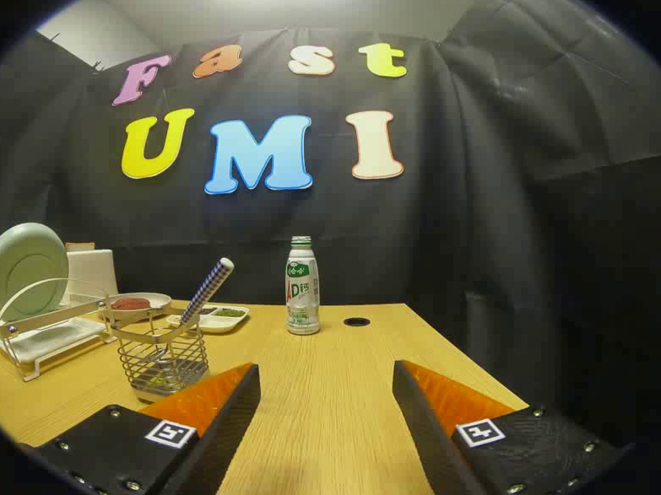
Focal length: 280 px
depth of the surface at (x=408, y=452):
15.4cm.
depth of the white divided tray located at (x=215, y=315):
53.7cm.
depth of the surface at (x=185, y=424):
7.1cm.
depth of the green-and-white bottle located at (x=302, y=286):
48.6cm.
